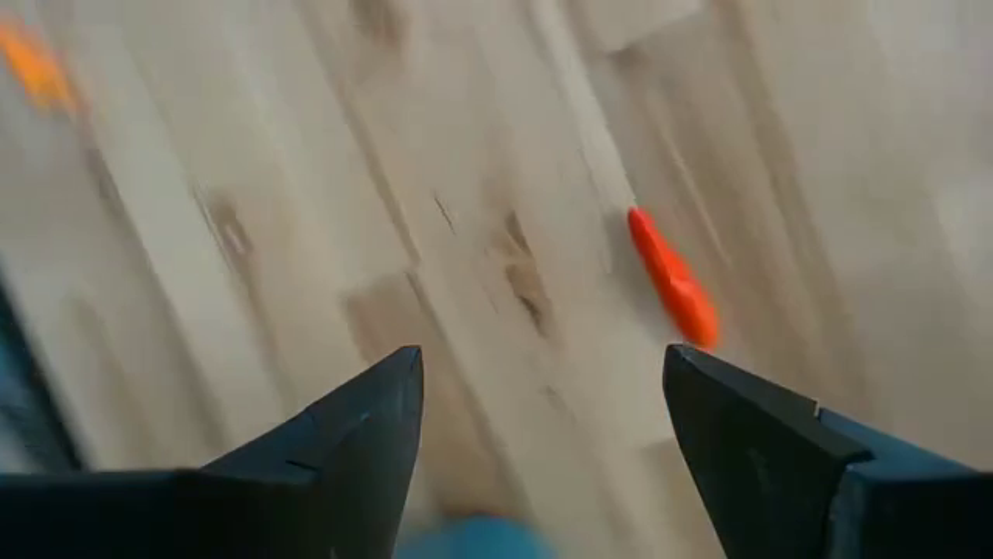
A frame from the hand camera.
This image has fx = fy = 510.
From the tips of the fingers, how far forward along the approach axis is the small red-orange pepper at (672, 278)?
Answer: 75 mm
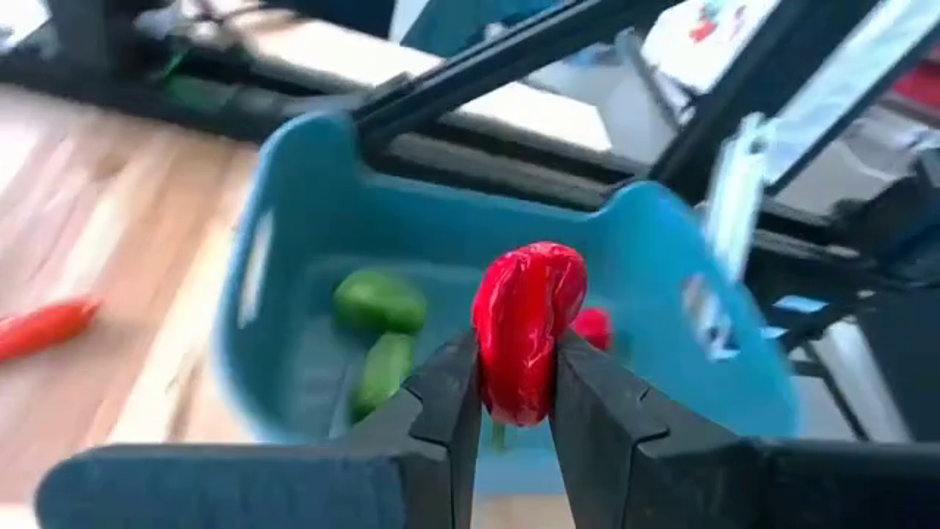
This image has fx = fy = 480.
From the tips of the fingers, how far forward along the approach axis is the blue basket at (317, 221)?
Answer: 118 mm
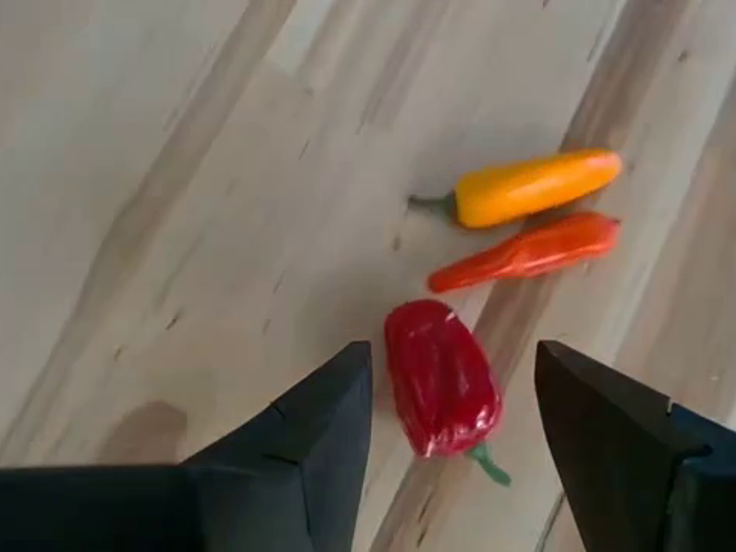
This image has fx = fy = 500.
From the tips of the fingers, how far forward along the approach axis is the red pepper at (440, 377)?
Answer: 12 mm
